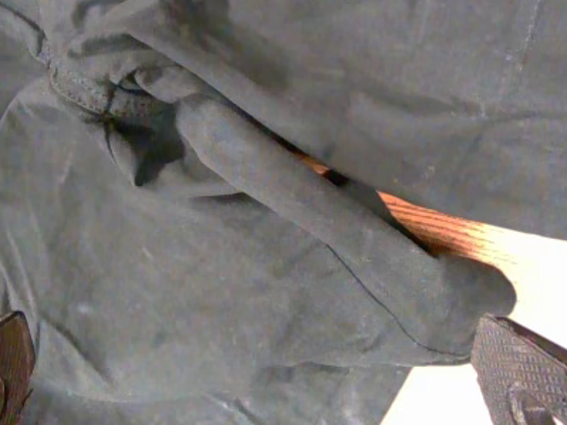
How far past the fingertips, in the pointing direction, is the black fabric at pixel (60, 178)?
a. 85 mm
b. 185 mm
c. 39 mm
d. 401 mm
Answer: b.
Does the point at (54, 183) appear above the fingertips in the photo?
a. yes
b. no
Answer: a.
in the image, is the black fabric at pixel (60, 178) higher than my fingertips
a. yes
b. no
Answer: a.
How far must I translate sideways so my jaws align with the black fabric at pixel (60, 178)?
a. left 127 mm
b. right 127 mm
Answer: a.
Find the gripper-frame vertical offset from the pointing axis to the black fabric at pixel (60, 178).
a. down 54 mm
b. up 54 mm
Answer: a.
